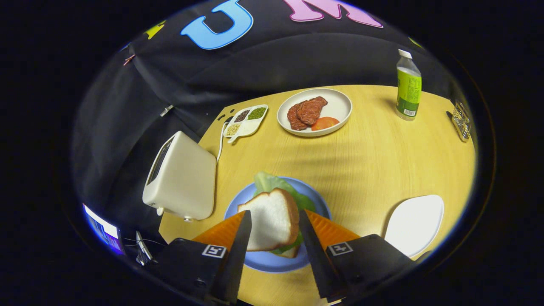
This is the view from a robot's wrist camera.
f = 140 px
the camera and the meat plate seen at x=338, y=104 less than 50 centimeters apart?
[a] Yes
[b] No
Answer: a
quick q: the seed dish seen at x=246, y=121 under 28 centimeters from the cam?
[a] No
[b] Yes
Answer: a
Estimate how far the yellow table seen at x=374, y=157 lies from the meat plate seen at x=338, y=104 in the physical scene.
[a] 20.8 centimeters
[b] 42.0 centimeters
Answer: a
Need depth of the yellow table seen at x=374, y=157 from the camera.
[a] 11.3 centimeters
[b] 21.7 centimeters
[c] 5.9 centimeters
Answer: b
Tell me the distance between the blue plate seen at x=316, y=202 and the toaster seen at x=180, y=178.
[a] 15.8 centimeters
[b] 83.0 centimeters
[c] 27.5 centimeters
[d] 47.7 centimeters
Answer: c
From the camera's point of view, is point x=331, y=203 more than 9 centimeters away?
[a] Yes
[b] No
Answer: a
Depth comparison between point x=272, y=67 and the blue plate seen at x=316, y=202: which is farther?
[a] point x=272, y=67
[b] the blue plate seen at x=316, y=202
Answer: a
